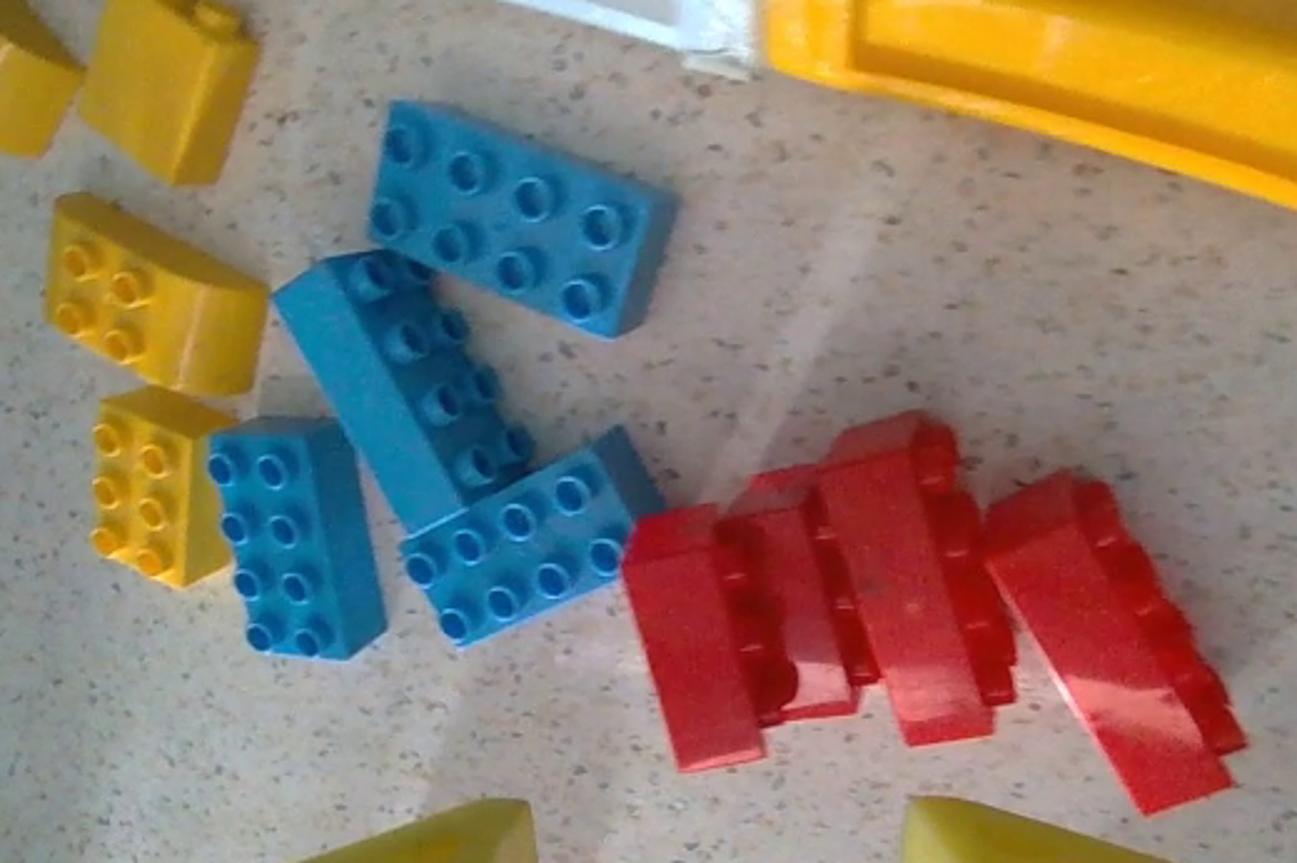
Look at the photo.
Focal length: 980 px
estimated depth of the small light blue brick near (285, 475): 244 mm.
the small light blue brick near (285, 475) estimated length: 64 mm.
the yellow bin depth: 139 mm.
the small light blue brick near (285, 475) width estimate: 35 mm.
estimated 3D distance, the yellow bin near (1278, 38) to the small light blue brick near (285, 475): 223 mm.
